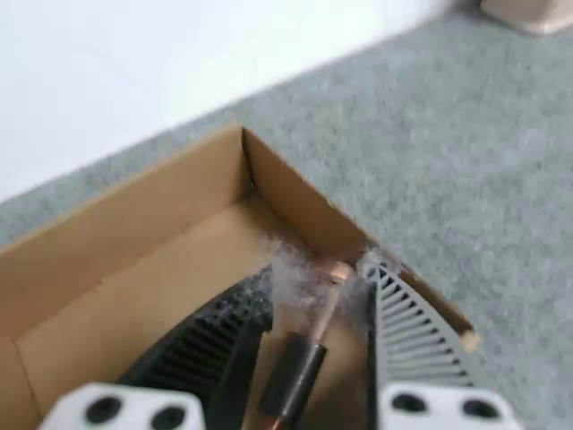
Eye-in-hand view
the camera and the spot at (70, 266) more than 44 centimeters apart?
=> no
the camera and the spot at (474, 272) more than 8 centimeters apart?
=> yes
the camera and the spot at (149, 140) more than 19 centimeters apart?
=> yes
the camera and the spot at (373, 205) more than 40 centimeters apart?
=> no
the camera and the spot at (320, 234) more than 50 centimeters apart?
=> no
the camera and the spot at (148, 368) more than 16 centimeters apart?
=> no
